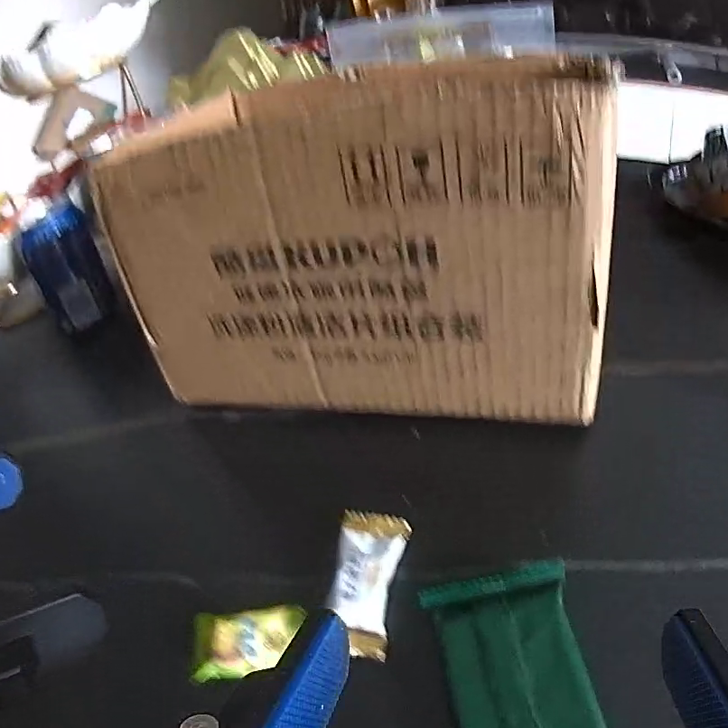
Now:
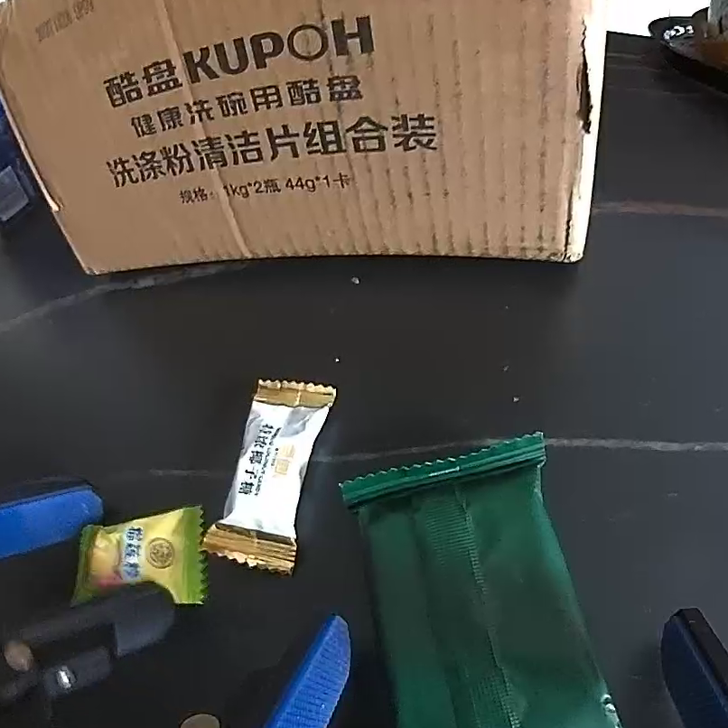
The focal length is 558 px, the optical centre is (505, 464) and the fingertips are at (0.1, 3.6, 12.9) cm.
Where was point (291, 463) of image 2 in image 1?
[378, 578]
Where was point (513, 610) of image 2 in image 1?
[544, 681]
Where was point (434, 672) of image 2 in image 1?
[489, 722]
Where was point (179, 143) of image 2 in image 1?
[274, 312]
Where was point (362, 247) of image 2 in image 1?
[421, 408]
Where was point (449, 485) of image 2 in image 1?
[498, 596]
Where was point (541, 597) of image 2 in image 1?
[563, 672]
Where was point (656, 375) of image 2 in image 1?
[648, 511]
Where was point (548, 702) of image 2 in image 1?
out of view
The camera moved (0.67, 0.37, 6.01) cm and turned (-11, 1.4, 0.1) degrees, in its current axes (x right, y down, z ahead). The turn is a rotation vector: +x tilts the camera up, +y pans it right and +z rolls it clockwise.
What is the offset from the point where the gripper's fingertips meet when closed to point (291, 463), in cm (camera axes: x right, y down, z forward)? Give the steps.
Same point in image 1: (378, 578)
Lens distortion: too large to triangulate
Depth ≈ 14.6 cm
Right of the camera ≈ -5.9 cm
Down from the camera ≈ 0.0 cm
Offset = (right, down, depth) - fingertips = (-5.9, 0.0, 14.6) - (0.1, 3.6, 12.9) = (-6.0, -3.6, 1.7) cm
Between the fingers? no
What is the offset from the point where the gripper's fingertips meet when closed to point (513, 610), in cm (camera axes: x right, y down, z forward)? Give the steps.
Same point in image 1: (544, 681)
Lens distortion: too large to triangulate
Depth ≈ 12.3 cm
Right of the camera = (x - centre x) × depth / focal length = (513 - 505) × 12.3 / 558 = 0.2 cm
Down from the camera = (y - centre y) × depth / focal length = (610 - 464) × 12.3 / 558 = 3.2 cm
Offset = (right, down, depth) - fingertips = (0.2, 3.2, 12.3) - (0.1, 3.6, 12.9) = (0.1, -0.4, -0.6) cm
Between the fingers? yes
